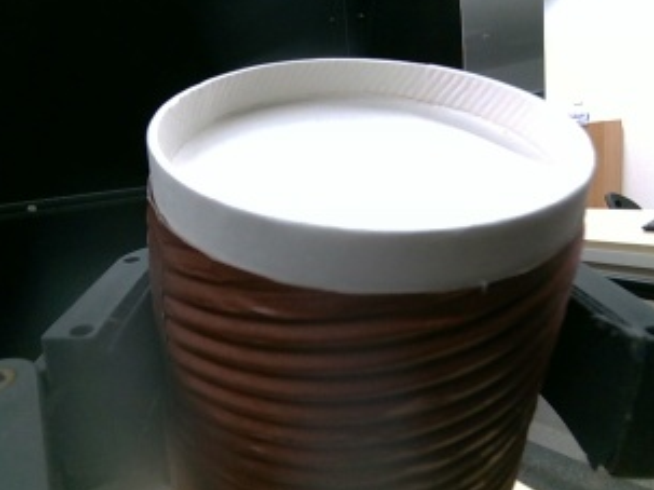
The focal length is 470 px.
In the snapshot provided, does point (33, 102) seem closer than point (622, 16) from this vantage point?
Yes

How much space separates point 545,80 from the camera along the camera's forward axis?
14.374ft

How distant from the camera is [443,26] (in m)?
1.40

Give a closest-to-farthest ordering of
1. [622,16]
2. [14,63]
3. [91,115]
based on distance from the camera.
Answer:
1. [14,63]
2. [91,115]
3. [622,16]

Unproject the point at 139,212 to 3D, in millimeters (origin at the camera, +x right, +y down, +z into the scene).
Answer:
(-521, -90, 1273)

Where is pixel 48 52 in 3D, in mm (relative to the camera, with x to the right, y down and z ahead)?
(-682, -471, 1102)

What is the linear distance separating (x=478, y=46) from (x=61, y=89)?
14.323 ft

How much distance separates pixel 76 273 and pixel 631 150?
4202 mm

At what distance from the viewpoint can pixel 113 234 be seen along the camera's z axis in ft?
4.06

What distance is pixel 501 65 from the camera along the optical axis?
4.54 meters

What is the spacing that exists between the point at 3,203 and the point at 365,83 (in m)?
1.26

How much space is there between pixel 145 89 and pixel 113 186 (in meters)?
0.28

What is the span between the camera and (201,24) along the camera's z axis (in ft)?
4.37

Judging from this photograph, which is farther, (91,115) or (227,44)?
(227,44)

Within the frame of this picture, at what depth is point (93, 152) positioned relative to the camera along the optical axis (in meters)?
1.19

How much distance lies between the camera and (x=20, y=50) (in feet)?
3.49

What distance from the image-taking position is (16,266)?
1108 mm

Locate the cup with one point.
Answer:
(361,309)
